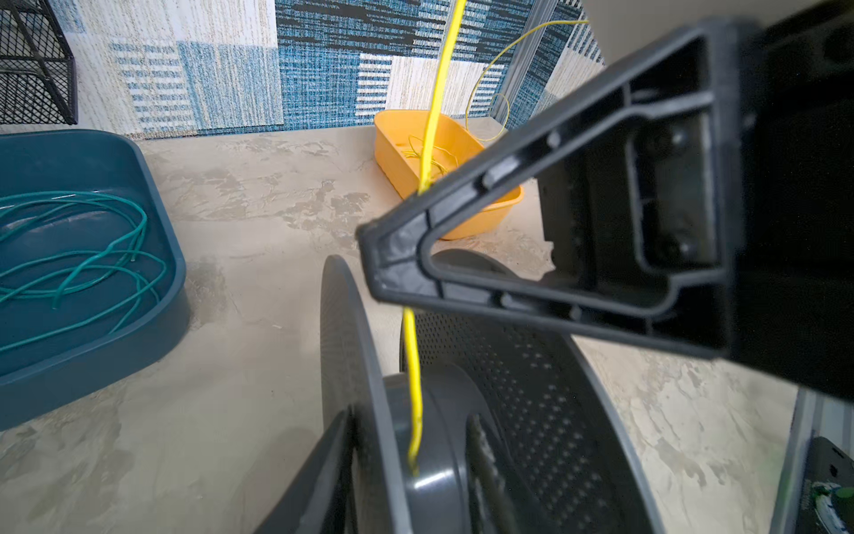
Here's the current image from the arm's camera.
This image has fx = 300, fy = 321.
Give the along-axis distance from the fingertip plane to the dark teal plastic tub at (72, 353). about 7.4 centimetres
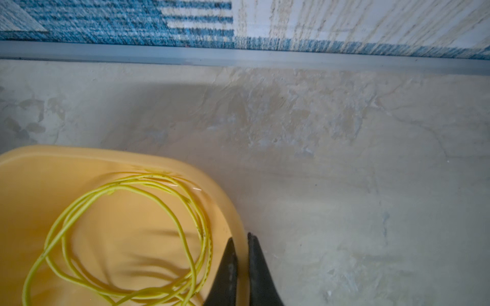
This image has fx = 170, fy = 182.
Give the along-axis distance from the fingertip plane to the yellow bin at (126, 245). about 2.6 centimetres
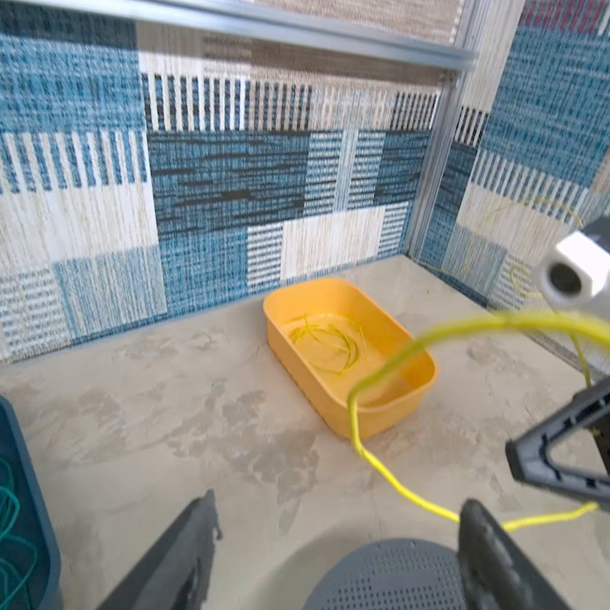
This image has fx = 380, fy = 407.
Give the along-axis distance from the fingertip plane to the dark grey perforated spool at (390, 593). about 10.1 centimetres
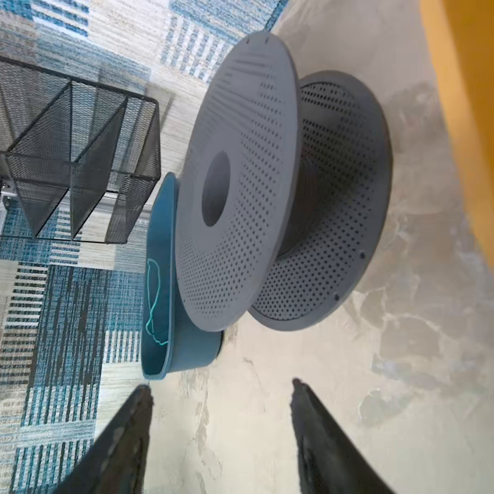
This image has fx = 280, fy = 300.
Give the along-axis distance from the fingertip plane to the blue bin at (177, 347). about 14.6 centimetres
